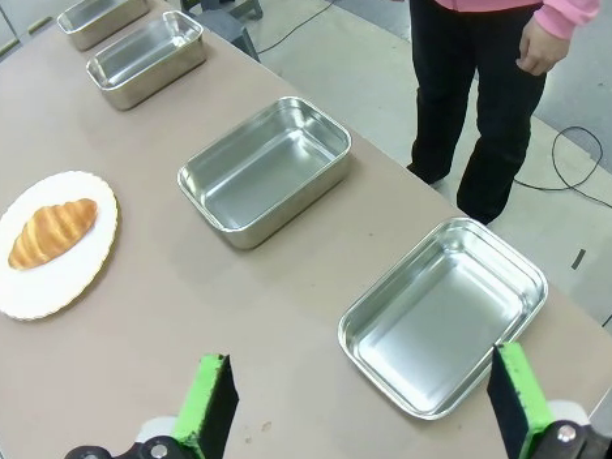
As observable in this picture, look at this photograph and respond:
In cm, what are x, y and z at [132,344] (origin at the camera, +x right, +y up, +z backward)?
(-19.2, -12.6, -48.4)

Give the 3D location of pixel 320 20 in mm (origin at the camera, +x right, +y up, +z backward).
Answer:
(63, 1080, -2268)

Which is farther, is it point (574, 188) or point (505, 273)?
point (574, 188)

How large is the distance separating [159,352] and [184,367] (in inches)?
1.34

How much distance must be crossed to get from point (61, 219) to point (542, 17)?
2.533 feet

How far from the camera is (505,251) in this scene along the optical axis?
0.431 metres

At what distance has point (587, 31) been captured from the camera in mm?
1997

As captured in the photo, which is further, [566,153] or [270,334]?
[566,153]

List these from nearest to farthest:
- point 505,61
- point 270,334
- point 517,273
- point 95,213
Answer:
point 517,273
point 270,334
point 95,213
point 505,61

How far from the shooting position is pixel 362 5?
2.290 metres

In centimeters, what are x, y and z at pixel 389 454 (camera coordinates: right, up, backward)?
(7.4, -20.6, -39.3)

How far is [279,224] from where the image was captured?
0.524 meters

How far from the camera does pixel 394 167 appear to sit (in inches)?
22.12

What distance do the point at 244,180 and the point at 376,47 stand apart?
175.3 centimetres

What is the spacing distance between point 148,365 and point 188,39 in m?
0.480

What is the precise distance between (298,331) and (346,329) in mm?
65

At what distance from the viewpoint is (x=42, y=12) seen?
2913mm

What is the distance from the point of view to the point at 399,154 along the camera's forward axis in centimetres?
173.1

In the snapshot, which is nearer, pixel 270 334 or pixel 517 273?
pixel 517 273

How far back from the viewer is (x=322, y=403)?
1.401ft

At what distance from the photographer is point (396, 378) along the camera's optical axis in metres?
0.429

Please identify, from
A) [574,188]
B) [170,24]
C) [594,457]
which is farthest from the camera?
[574,188]

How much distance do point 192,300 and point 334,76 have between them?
5.636 ft
